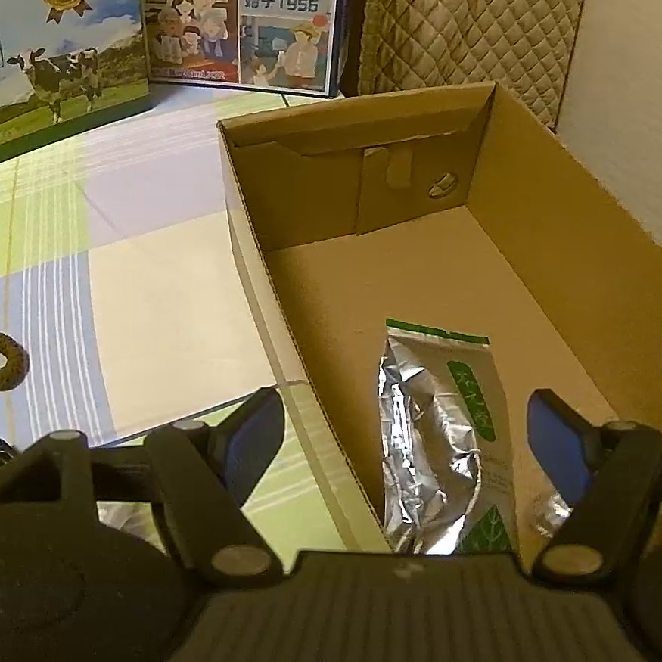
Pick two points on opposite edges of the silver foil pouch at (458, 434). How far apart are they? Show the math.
Physical span ≈ 7.6 cm
Endpoints: (382, 438), (508, 433)
Span in the image = √((508 - 382)² + (438 - 433)²) = 126 px
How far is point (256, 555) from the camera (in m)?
0.06
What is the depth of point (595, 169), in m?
0.93
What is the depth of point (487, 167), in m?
0.45
